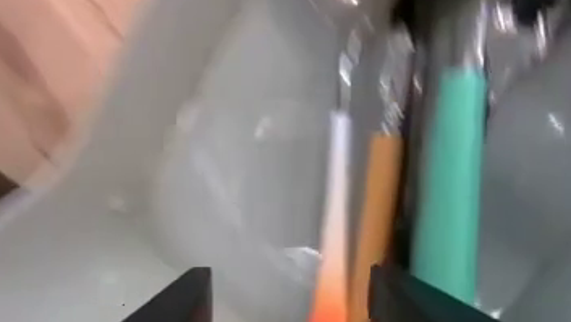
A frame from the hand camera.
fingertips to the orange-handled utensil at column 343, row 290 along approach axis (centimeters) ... 4
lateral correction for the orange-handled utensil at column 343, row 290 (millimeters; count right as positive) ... 16
